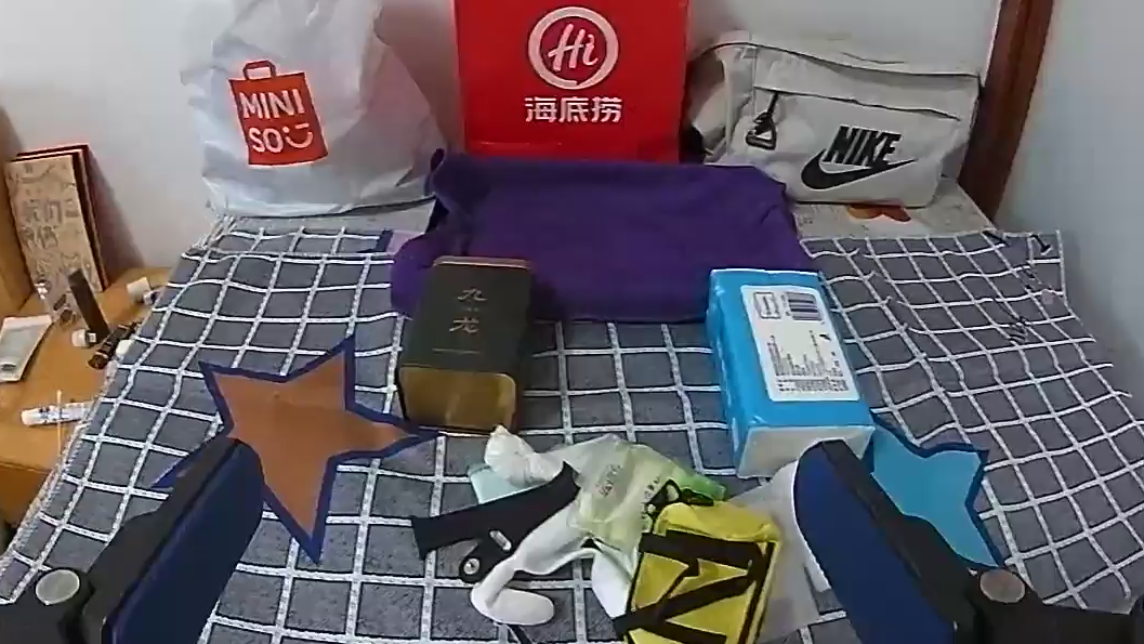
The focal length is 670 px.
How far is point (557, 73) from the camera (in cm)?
64.3
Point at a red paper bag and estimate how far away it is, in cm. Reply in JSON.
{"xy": [573, 12], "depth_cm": 60.6}
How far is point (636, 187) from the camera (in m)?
0.689
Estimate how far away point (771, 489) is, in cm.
36.2
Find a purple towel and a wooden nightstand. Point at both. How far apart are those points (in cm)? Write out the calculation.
Purple towel: pixel (621, 241), depth ≈ 63.0 cm
Wooden nightstand: pixel (8, 461), depth ≈ 58.5 cm
Offset across the image ≈ 75.4 cm
Depth offset = 63.0 - 58.5 = 4.5 cm
Distance = √(offset across the image² + depth offset²) = √(75.4² + 4.5²) = 75.5 cm
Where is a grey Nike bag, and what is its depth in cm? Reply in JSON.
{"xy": [843, 125], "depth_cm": 64.6}
